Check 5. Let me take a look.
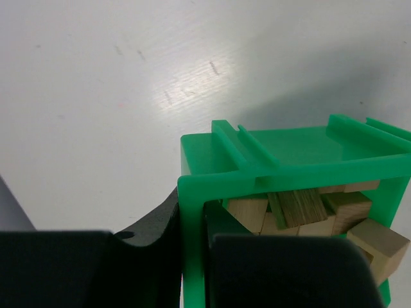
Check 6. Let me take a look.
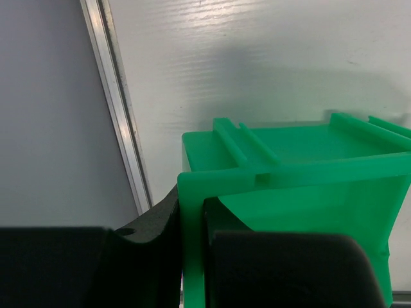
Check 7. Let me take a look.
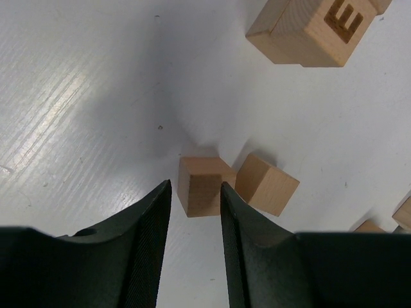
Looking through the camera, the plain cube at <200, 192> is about 15.3 cm away.
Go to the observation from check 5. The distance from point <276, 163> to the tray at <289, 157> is 3.9 cm.
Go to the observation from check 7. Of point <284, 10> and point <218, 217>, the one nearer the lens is point <284, 10>.
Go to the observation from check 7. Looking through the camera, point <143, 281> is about 8.0 cm away.
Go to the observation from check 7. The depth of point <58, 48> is 13.2 cm.
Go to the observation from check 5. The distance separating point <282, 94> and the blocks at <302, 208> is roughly 15.1 cm.
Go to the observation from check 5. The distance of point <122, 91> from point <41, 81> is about 11.7 cm.
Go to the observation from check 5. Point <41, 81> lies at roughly 32.9 cm from the camera.
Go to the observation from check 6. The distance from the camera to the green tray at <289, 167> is 10.5 cm.
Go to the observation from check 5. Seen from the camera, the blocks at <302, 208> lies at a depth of 16.4 cm.
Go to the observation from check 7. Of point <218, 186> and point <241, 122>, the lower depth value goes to point <218, 186>.
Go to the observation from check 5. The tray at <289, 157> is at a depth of 14.5 cm.
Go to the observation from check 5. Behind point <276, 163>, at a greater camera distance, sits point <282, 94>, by 16.3 cm.
